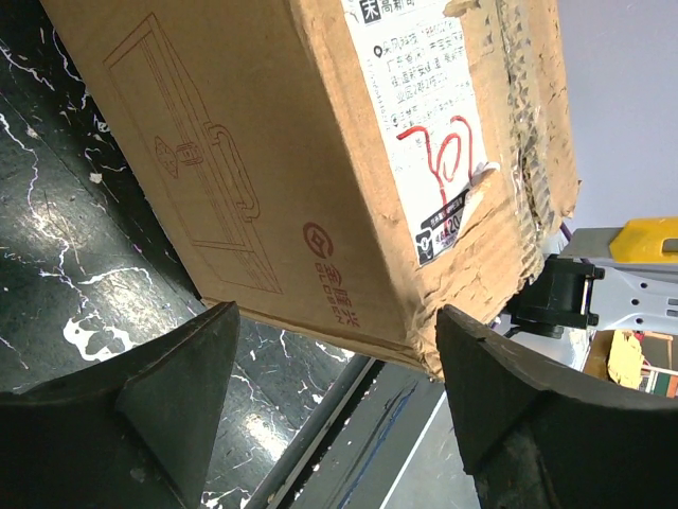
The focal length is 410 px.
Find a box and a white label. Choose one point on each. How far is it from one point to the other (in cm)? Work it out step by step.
Box: at (304, 140), depth ≈ 12.5 cm
White label: at (410, 50), depth ≈ 13.1 cm
Gap across the image ≈ 4.5 cm
Depth gap = 13.1 - 12.5 = 0.6 cm
Distance = √(gap across the image² + depth gap²) = √(4.5² + 0.6²) = 4.5 cm
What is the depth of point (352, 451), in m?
0.409
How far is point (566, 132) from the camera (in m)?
0.233
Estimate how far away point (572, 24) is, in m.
0.537
